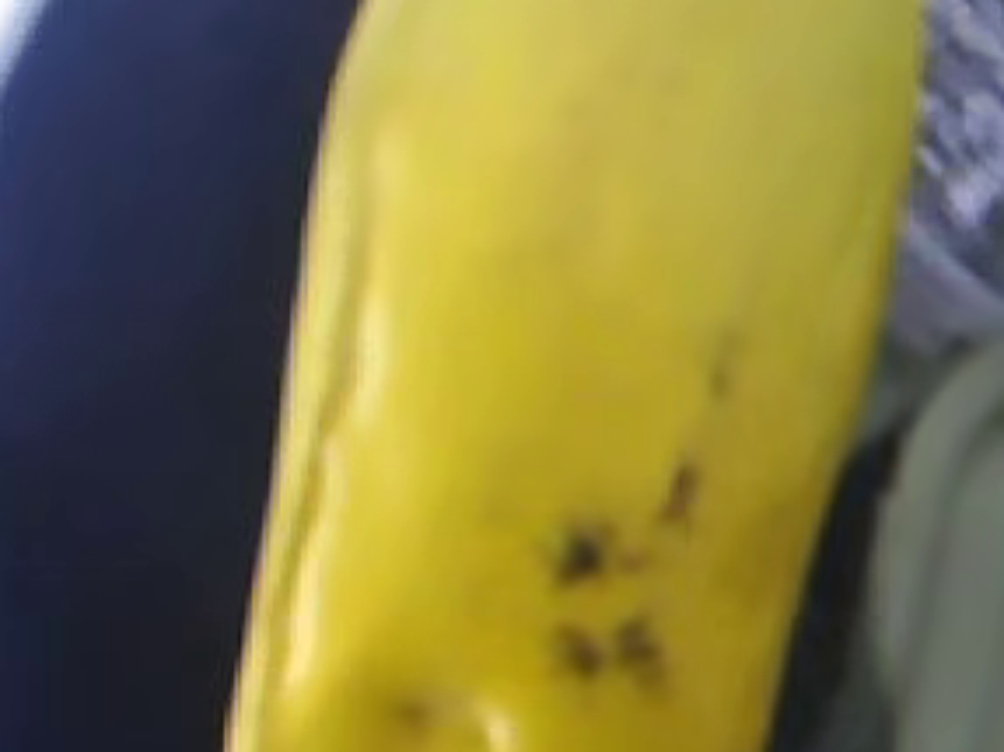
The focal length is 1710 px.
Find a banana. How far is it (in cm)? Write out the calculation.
Location: (620, 131)
Endpoints: (254, 621), (772, 703)
Size in pixels = sqrt((772 - 254)^2 + (703 - 621)^2) = 524 px
Real size: about 2.8 cm
Distance from the camera = focal length * real size / size in pixels = 1710 * 2.8 / 524 = 9.1 cm
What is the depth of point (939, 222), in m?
0.298
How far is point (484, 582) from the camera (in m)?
0.086
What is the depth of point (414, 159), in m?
0.085
